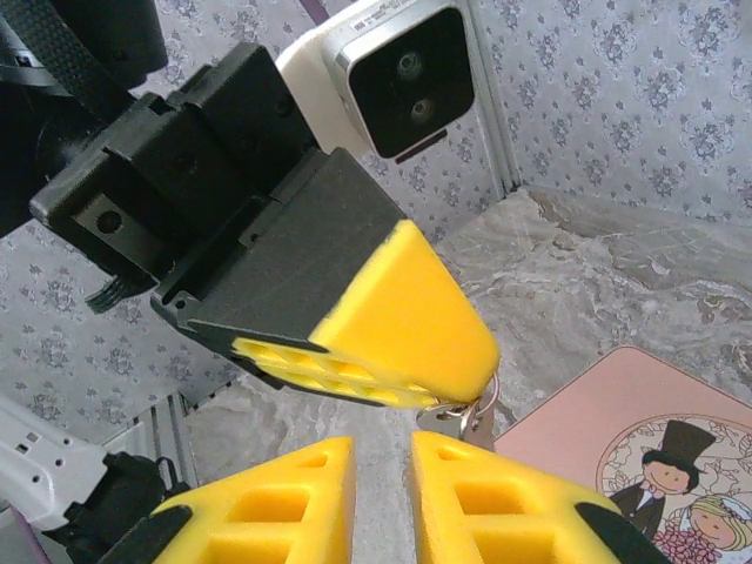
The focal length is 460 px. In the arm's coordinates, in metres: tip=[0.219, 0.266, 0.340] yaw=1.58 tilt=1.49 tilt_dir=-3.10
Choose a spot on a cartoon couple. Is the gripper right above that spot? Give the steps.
Cartoon couple: at (711, 531)
Going straight down, the gripper lands: below the picture
Error right in the picture ≈ 0.114 m
Error up in the picture ≈ 0.091 m
Picture right, in the arm's axes = (cos(yaw), sin(yaw)) = (cos(1.58), sin(1.58)) = (-0.009, 1.000)
Picture up, in the arm's axes = (-sin(yaw), cos(yaw)) = (-1.000, -0.009)
Move = error right × picture right + error up × picture up = 0.114 × (-0.009, 1.000) + 0.091 × (-1.000, -0.009) = (-0.092, 0.113) m
Goal = tip + move = (0.219, 0.266) + (-0.092, 0.113) = (0.127, 0.379) m
Distance to move = √((-0.092)² + 0.113²) = 0.146 m
Lined up (within 0.02 m)? 0.146 ≥ 0.02, so no
